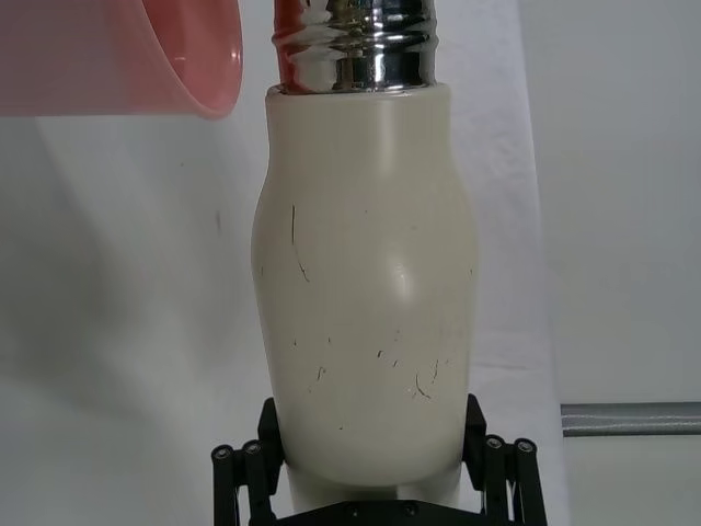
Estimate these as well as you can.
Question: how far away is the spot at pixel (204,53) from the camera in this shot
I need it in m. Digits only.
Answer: 0.132

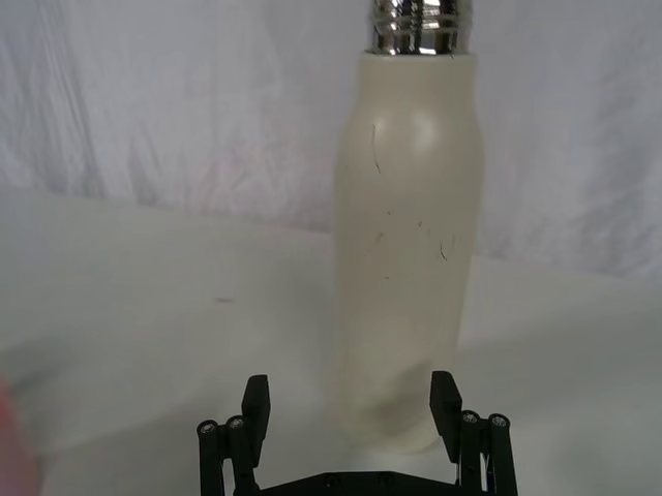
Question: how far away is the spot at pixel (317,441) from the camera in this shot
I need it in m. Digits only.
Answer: 0.241

